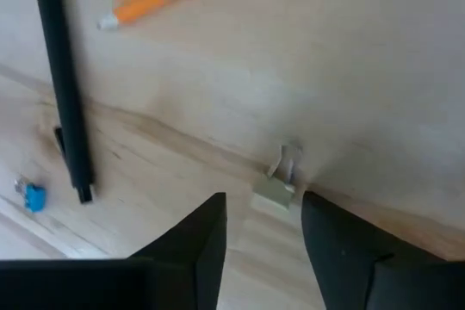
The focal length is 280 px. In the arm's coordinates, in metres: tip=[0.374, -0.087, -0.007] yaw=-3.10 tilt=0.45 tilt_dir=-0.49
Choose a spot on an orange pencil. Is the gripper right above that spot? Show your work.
Orange pencil: at (119, 16)
Going straight down, the gripper lands at: (273, 202)
Gap right in the image ≈ -0.074 m
Gap up in the image ≈ 0.082 m
Image right, in the arm's axes = (cos(yaw), sin(yaw)) = (cos(-3.10), sin(-3.10)) = (-0.999, -0.042)
Image up, in the arm's axes = (-sin(yaw), cos(yaw)) = (0.042, -0.999)
Move = gap right × image right + gap up × image up = -0.074 × (-0.999, -0.042) + 0.082 × (0.042, -0.999) = (0.077, -0.079) m
New position = tip + move = (0.374, -0.087) + (0.077, -0.079) = (0.451, -0.166) m
Distance to move = √(0.077² + (-0.079)²) = 0.110 m
Lined up (within 0.02 m)? 0.110 ≥ 0.02, so no
